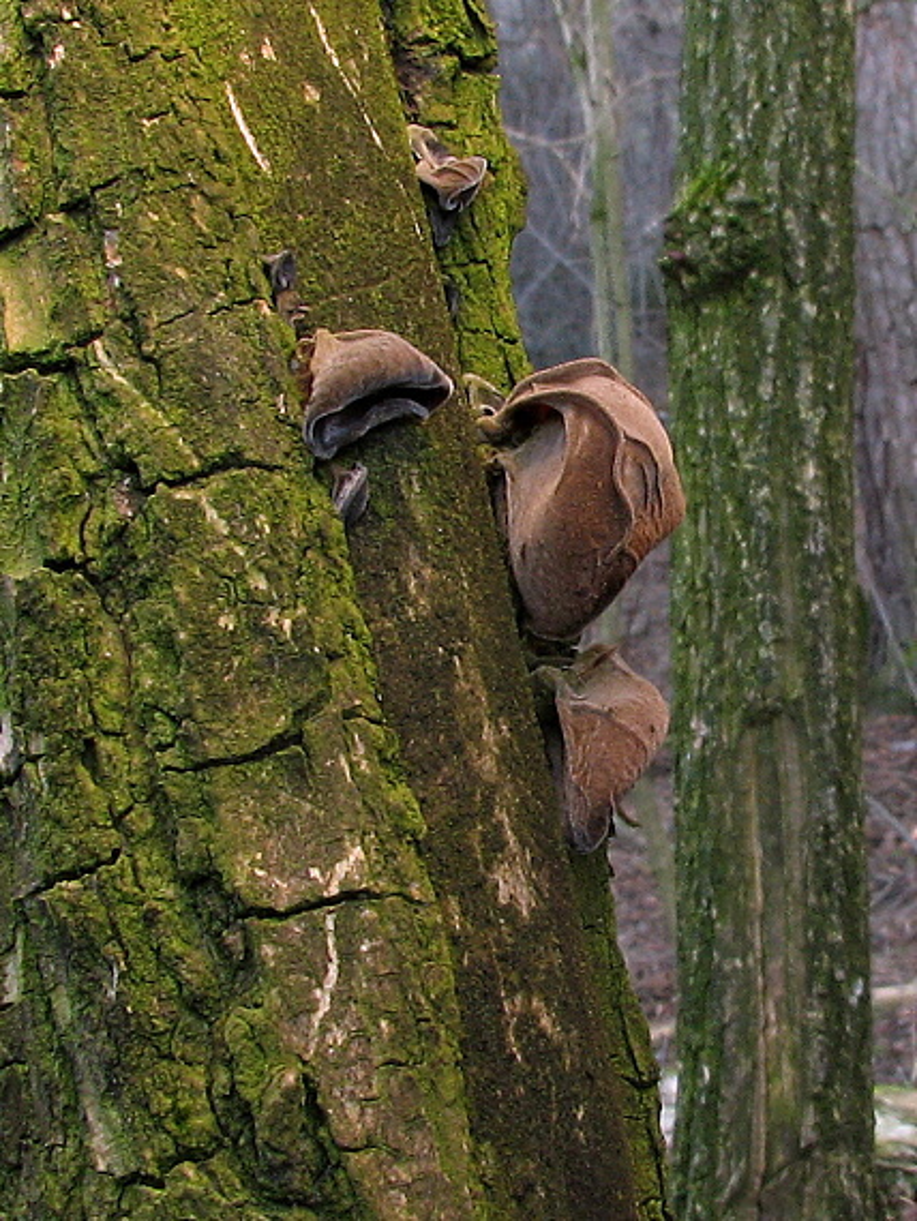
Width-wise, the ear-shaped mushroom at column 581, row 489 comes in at 4 cm.
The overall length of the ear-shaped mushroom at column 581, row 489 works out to 7 cm.
